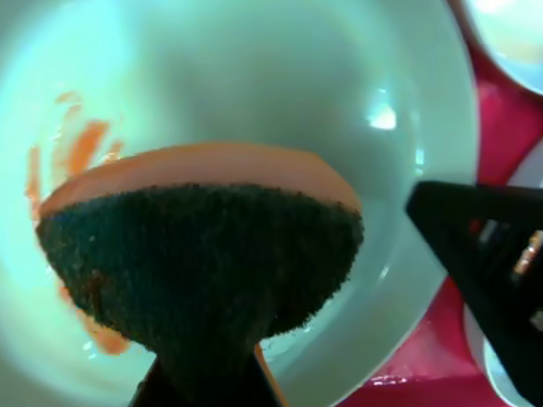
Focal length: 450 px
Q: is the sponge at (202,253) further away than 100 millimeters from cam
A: no
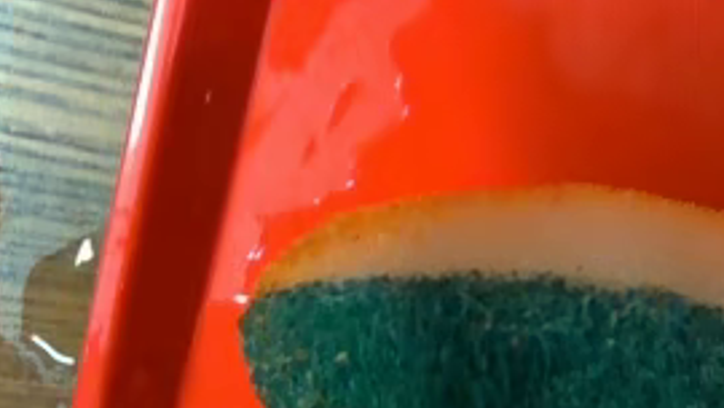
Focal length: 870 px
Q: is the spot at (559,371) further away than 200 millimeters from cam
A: no
